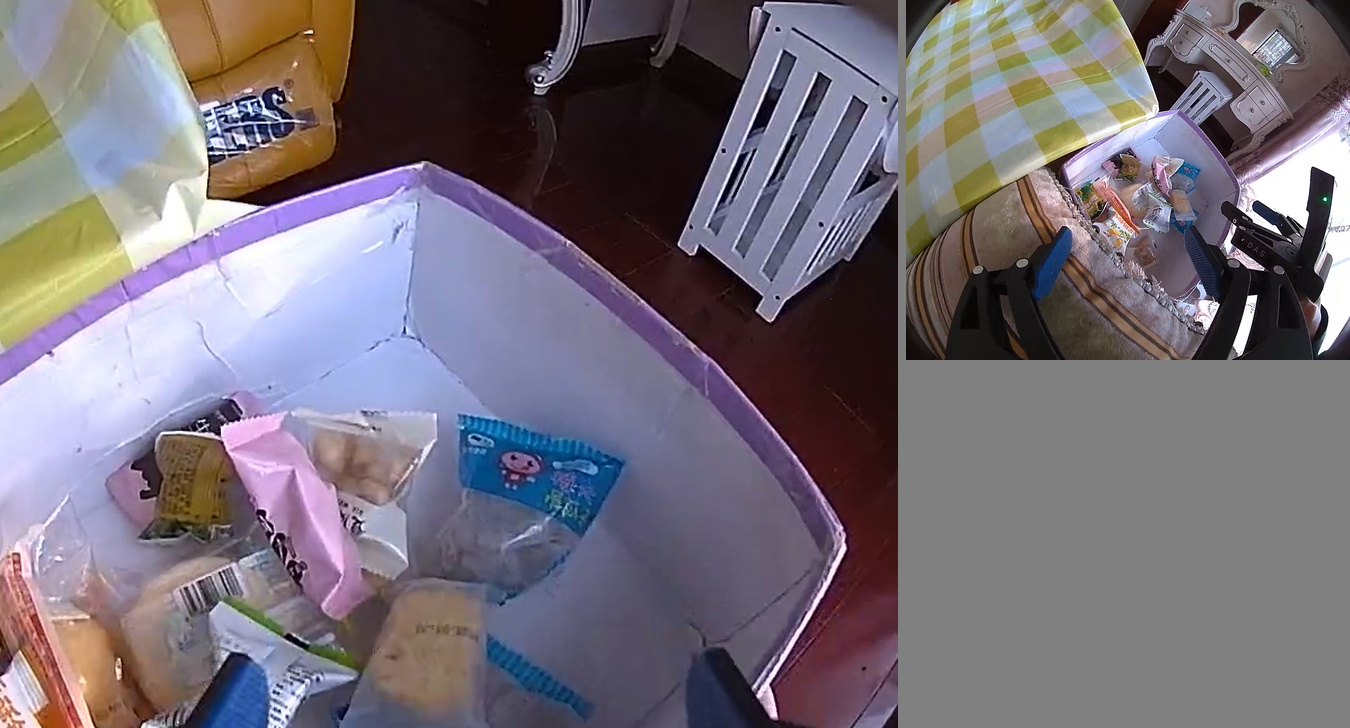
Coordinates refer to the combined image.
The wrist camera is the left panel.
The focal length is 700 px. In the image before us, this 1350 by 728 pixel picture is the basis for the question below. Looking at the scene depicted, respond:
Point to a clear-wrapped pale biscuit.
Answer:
(426,661)

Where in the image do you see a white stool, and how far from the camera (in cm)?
(808, 164), 90.0 cm

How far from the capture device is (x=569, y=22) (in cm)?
134.3

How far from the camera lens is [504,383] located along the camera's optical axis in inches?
13.36

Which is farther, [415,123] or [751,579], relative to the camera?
[415,123]

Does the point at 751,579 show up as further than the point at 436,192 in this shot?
No

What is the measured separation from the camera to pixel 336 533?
25.1 centimetres

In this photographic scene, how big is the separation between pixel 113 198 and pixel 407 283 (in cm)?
15.9

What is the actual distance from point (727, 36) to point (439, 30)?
2.392 feet

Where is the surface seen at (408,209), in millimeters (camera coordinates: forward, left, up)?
(314, 18, 71)

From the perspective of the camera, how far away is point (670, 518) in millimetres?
281

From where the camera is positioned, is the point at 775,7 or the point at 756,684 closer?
the point at 756,684

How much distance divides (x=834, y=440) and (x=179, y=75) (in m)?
1.027

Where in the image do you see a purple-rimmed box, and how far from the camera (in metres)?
(570, 332), 0.292 metres

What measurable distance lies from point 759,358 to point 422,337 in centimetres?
84.7

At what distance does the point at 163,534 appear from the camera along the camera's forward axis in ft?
0.923

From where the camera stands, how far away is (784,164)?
3.107 feet

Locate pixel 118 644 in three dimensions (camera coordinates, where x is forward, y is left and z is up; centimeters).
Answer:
(23.1, 13.0, -10.3)

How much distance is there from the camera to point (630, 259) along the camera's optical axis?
115.9 cm

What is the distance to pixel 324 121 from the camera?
1.057 meters
